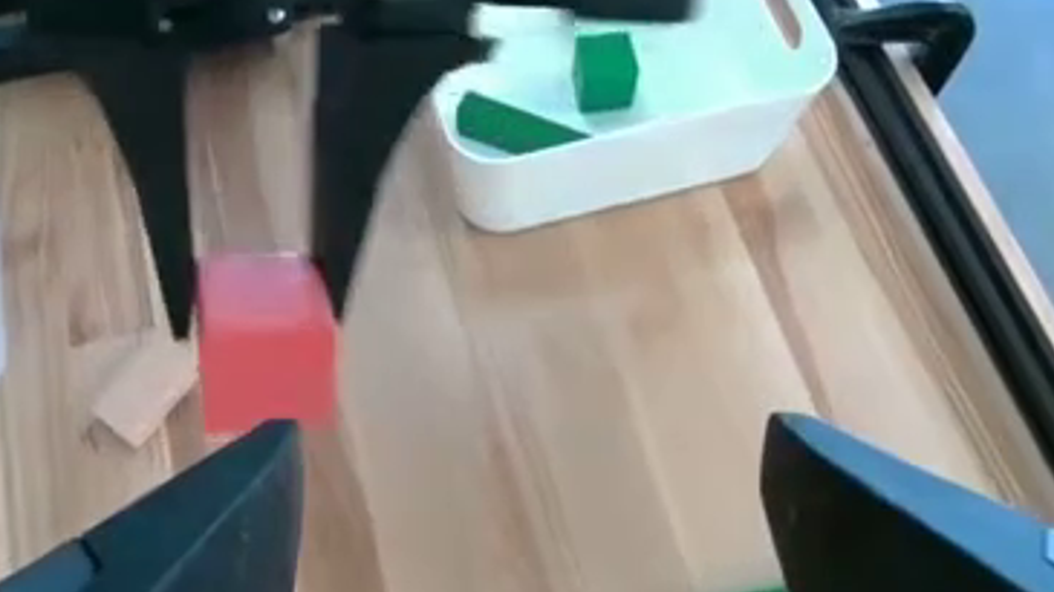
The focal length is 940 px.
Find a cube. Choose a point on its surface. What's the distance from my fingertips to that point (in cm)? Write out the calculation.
Where the fingertips would meet: at (545, 452), depth ≈ 10.9 cm
Cube: at (267, 336), depth ≈ 20.8 cm
Forward = object depth - fingertip depth = 20.8 - 10.9 = 9.9 cm
Right of the fingertips ≈ -5.2 cm
Down from the fingertips ≈ -0.9 cm
Total distance = sqrt(forward^2 + right^2 + down^2) = sqrt(9.9^2 + (-5.2)^2 + (-0.9)^2) = 11.2 cm
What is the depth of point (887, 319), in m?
0.480
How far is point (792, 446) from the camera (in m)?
0.099
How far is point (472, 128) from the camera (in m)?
0.515
